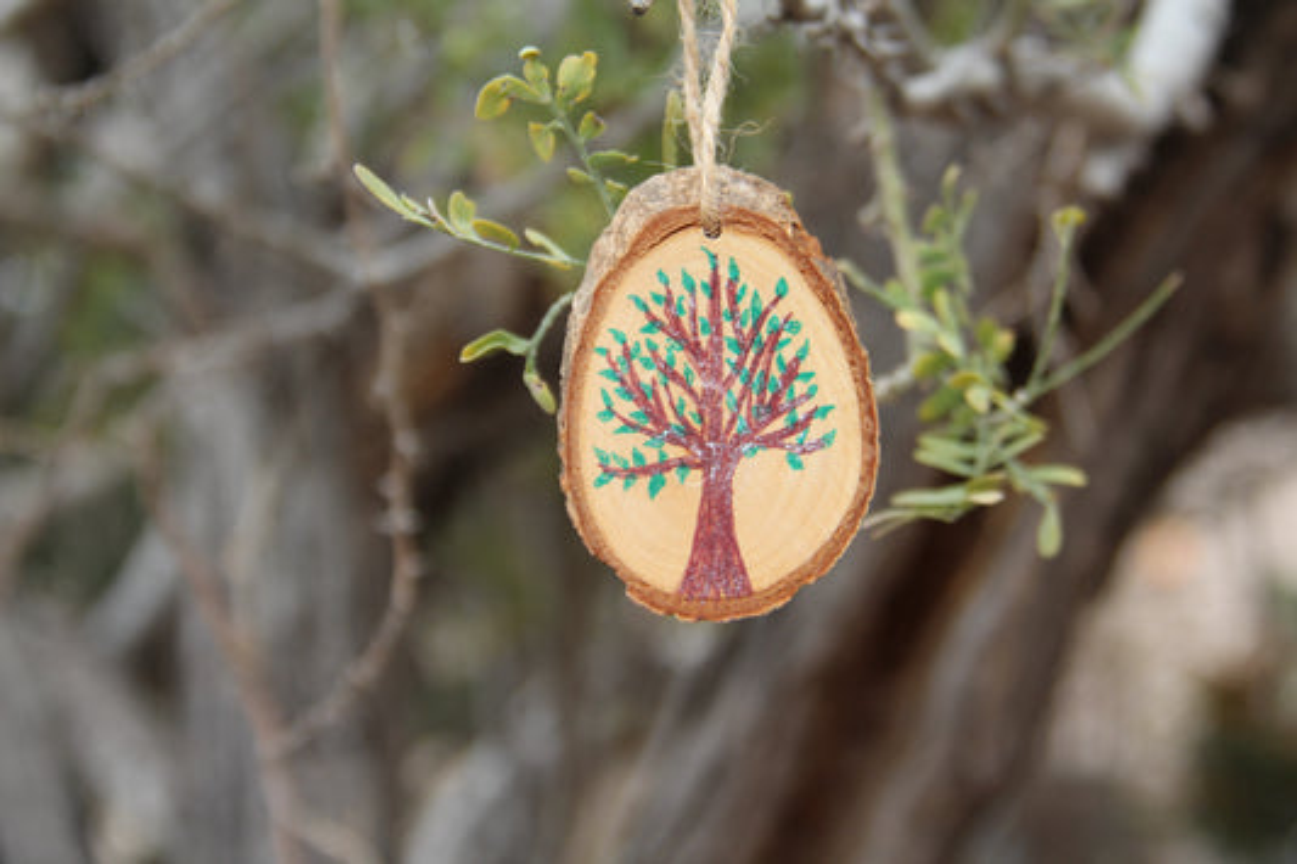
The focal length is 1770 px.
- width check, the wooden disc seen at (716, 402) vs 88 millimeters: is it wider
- no
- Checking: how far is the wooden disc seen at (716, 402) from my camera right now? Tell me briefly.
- About 271 millimeters.
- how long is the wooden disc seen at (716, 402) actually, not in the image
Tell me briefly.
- 69 millimeters.
